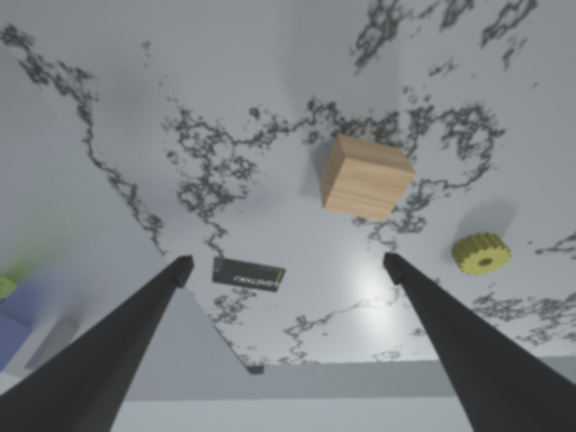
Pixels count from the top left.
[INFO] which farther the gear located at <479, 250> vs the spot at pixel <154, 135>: The gear located at <479, 250>
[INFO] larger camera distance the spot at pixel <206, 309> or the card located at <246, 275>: The spot at pixel <206, 309>
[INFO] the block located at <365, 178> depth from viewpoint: 172 mm
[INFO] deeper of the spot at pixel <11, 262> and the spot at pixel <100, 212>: The spot at pixel <11, 262>
